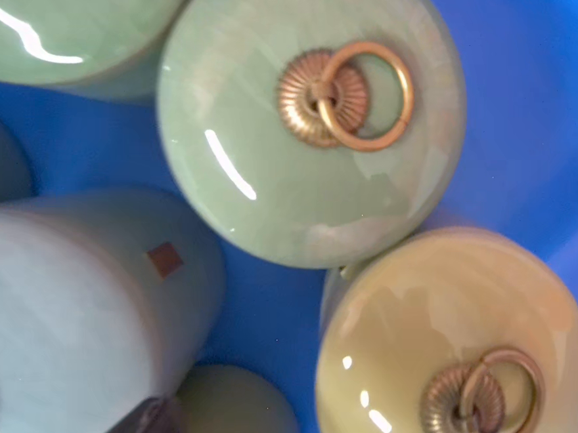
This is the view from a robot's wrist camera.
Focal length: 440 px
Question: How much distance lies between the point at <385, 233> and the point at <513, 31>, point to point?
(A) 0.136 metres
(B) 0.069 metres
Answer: A

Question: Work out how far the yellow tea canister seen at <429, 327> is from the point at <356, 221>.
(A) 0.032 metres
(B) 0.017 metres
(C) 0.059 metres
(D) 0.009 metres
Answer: A

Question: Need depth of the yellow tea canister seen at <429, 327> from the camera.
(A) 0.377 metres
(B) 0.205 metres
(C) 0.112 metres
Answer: C

